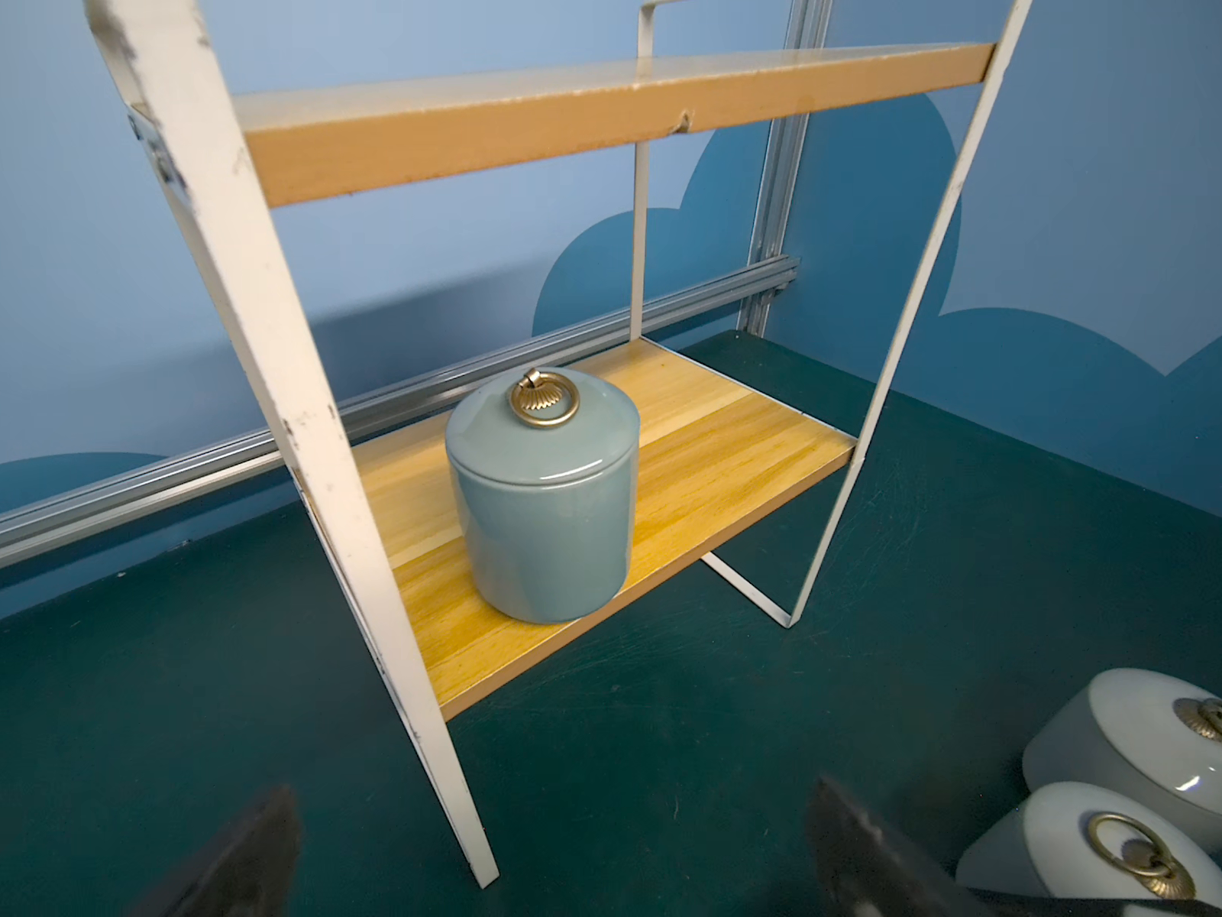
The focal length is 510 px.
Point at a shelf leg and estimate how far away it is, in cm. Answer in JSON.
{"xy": [150, 33], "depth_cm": 7.2}
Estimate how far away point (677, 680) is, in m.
0.368
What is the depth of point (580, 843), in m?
0.299
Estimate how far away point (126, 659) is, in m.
0.406
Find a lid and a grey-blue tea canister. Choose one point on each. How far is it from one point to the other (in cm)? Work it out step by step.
Lid: pixel (506, 450), depth ≈ 17.4 cm
Grey-blue tea canister: pixel (547, 431), depth ≈ 17.4 cm
Offset in the image plane ≈ 1.5 cm
Depth offset = 17.4 − 17.4 = 0.0 cm
Distance = √(offset in the image plane² + depth offset²) = √(1.5² + 0.0²) = 1.5 cm
